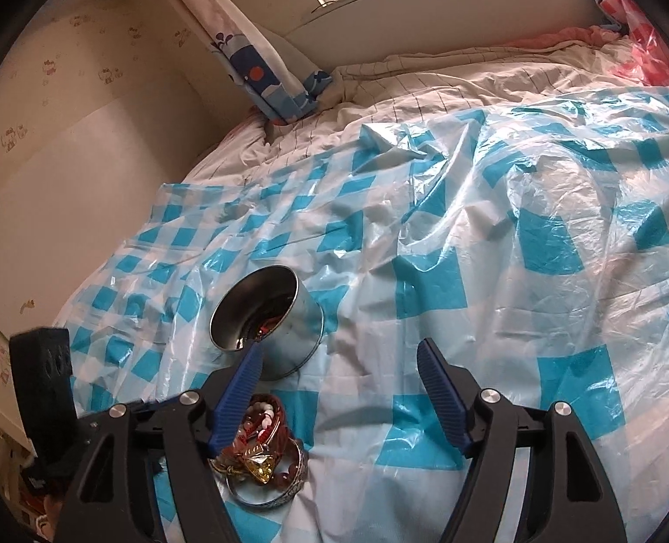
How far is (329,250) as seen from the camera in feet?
1.007

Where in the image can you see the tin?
(269, 320)

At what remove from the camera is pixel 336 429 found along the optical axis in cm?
16.0

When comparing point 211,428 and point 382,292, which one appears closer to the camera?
point 211,428

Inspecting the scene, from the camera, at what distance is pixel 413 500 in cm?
9.4

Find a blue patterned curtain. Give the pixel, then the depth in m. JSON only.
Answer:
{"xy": [259, 72], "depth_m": 0.725}

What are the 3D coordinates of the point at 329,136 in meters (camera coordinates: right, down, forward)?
(-0.014, -0.347, 0.625)

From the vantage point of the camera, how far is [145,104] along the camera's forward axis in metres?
0.773

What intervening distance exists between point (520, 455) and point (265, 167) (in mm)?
770

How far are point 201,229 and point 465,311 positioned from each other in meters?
0.588

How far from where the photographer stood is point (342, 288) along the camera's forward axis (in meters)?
0.257

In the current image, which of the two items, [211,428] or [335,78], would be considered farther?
[335,78]

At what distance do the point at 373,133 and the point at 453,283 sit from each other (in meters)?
0.369

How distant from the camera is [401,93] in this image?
63.0cm

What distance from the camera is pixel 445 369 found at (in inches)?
3.49

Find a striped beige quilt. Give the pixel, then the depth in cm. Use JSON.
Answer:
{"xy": [447, 80], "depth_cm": 49.5}

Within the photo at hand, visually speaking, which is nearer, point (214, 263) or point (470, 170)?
point (470, 170)

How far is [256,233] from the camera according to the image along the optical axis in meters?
0.442

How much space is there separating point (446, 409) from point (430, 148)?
1.253 ft

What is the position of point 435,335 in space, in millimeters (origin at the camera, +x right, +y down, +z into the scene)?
(67, 42, 165)
